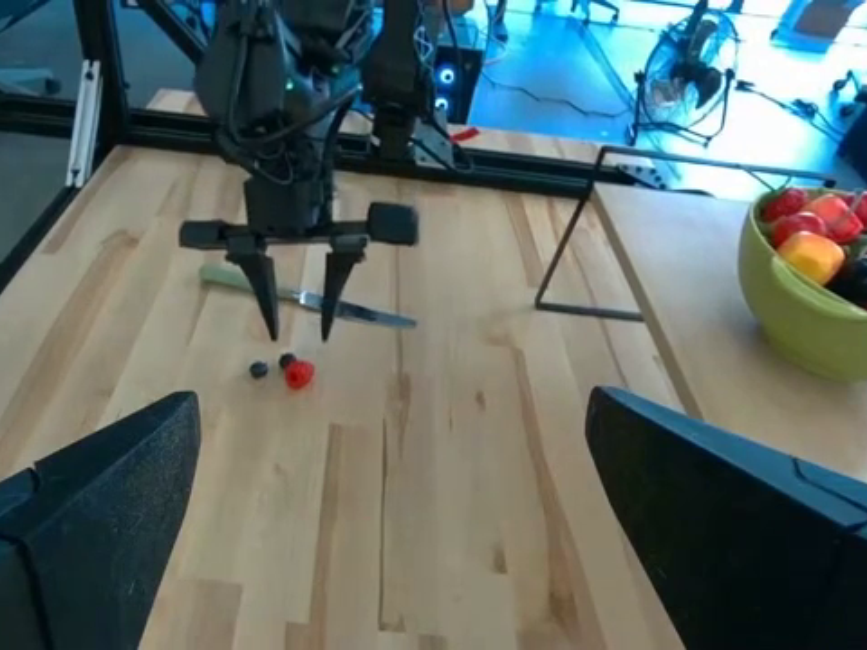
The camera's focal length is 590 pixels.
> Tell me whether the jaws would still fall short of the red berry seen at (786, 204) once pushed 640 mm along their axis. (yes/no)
no
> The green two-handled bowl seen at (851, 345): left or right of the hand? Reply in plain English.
Right, I think.
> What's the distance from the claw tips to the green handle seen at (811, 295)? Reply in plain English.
Roughly 295 mm.
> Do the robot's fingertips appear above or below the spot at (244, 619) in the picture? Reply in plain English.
The robot's fingertips appear above the spot at (244, 619) in the picture.
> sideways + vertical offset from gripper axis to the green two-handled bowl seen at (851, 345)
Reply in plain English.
Go 247 mm right and 61 mm down.
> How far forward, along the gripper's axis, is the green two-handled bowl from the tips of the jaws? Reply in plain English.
About 181 mm, forward only.
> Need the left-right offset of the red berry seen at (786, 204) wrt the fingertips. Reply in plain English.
Roughly 260 mm right.
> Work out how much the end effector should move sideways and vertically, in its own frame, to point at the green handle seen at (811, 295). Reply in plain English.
Move 224 mm right and 36 mm down.
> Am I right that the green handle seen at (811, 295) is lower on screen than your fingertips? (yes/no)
No.
